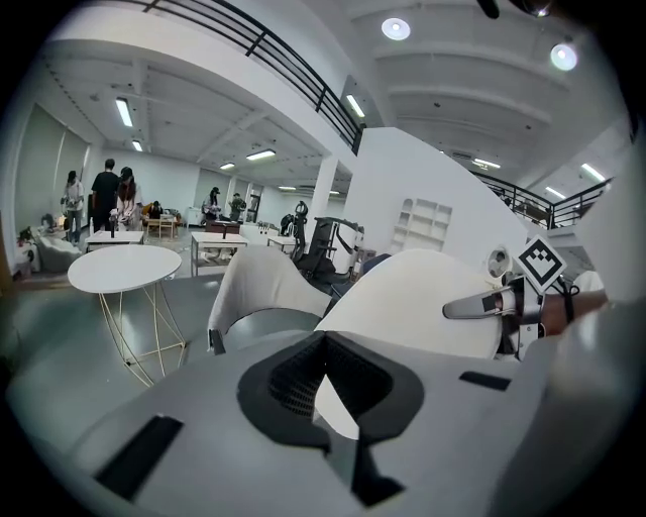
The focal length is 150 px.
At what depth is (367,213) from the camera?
3.186 m

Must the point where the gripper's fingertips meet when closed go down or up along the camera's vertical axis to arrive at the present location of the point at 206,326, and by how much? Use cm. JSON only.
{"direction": "down", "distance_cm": 48.2}

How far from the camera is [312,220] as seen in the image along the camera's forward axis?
9.579 ft

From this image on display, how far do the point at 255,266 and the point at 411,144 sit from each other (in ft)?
12.552

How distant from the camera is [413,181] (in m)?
2.606

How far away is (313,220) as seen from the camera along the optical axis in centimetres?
291.1

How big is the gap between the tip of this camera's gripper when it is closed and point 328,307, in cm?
56.0

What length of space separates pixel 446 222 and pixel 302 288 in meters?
2.950

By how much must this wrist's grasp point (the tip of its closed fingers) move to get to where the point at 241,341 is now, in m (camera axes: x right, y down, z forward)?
(-0.597, 0.561, 0.845)

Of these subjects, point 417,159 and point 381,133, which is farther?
point 381,133

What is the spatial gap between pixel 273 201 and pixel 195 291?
483.7 cm

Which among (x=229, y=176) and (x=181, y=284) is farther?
(x=229, y=176)

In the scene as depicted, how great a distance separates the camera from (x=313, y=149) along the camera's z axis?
3046mm

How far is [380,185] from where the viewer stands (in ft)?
9.821

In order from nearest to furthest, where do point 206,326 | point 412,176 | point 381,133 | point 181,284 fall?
point 206,326 → point 181,284 → point 412,176 → point 381,133

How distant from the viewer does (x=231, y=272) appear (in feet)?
1.534

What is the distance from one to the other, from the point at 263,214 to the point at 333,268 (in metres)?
4.543

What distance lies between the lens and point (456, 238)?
7.286 ft

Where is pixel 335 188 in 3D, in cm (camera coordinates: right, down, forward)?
(46.7, -249.0, 517.4)

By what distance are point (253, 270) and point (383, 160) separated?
142.49 inches

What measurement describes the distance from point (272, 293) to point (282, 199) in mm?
5771

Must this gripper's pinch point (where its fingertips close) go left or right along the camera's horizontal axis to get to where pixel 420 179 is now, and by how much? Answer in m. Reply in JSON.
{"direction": "right", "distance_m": 1.927}

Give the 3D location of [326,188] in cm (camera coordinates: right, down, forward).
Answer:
(7.7, -135.9, 282.8)

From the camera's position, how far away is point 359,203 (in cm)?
328.1

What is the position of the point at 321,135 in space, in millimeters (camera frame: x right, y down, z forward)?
(-19, -2110, 2225)

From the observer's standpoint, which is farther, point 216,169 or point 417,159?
point 216,169

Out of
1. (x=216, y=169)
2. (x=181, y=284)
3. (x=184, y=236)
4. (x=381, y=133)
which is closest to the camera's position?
(x=181, y=284)
